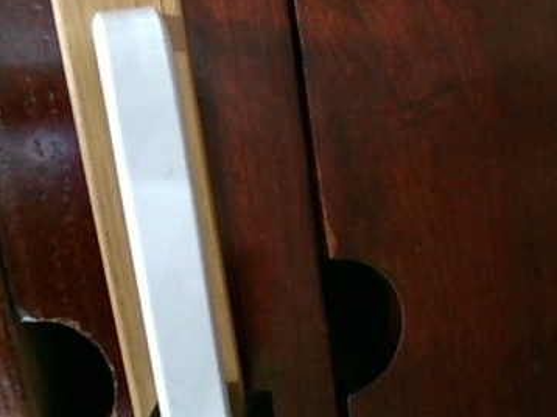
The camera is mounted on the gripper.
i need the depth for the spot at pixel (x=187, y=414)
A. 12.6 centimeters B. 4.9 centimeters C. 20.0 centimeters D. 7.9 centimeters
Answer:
A
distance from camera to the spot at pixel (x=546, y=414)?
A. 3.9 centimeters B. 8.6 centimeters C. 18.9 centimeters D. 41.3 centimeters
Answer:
C
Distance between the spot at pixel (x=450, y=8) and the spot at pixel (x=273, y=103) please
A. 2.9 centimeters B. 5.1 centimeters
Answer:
B
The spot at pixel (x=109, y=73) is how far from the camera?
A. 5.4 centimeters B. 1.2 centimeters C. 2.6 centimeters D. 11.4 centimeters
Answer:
D
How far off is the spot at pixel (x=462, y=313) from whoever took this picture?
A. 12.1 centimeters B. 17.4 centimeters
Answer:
B
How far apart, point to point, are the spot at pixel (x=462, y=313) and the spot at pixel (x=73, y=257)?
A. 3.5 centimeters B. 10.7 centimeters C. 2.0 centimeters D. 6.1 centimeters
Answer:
B
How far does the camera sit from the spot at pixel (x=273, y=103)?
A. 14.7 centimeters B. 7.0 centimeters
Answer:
A
